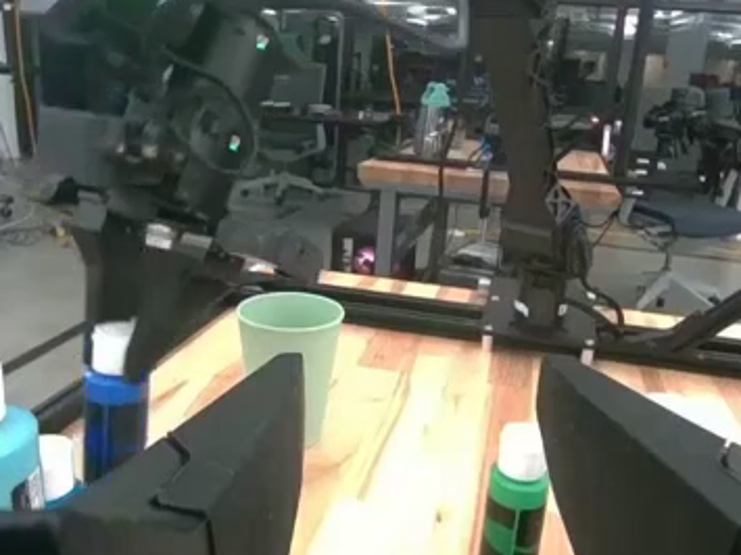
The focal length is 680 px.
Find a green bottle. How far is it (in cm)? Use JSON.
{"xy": [520, 480], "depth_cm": 36.9}
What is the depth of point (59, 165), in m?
0.323
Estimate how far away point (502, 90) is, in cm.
60.9
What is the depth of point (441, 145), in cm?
221.8
